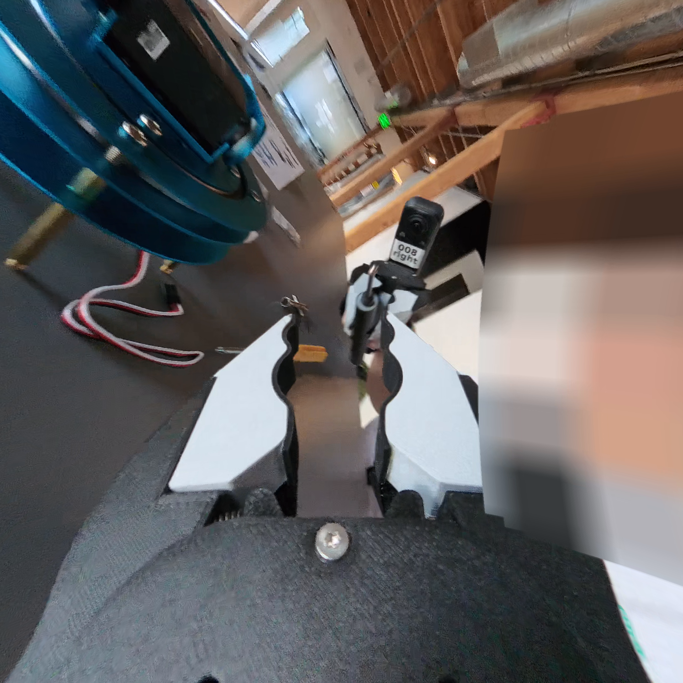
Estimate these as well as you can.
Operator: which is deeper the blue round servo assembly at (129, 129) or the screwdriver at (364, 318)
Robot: The farther one is the screwdriver.
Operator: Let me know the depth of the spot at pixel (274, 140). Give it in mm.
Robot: Depth: 608 millimetres.
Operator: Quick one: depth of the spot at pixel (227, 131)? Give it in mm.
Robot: Approximately 116 millimetres.
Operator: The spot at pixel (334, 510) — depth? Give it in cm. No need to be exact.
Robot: I'd say 22 centimetres.
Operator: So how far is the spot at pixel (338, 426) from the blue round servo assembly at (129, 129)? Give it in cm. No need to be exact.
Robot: Around 25 centimetres.
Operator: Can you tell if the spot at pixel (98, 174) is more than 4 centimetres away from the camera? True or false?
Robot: true
